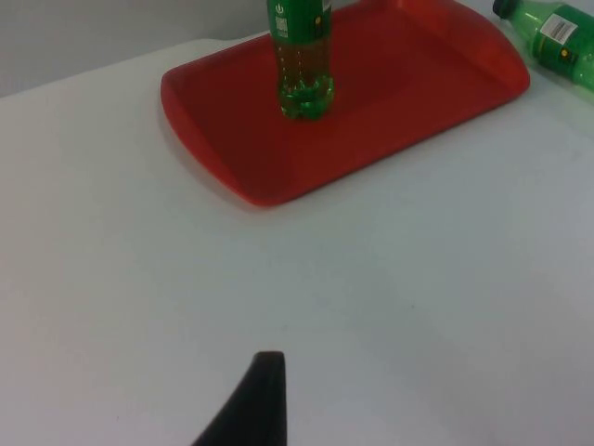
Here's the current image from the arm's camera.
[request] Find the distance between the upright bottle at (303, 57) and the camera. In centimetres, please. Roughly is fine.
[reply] The depth is 56 cm.
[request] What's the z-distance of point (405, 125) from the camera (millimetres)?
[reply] That's 602 mm.
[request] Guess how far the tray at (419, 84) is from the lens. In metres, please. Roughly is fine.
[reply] Depth: 0.65 m.
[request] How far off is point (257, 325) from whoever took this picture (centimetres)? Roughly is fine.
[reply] Somewhere near 46 cm.
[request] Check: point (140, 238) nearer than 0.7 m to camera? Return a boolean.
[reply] True
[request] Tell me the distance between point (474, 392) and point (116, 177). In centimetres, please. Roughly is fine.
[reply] It's about 39 cm.
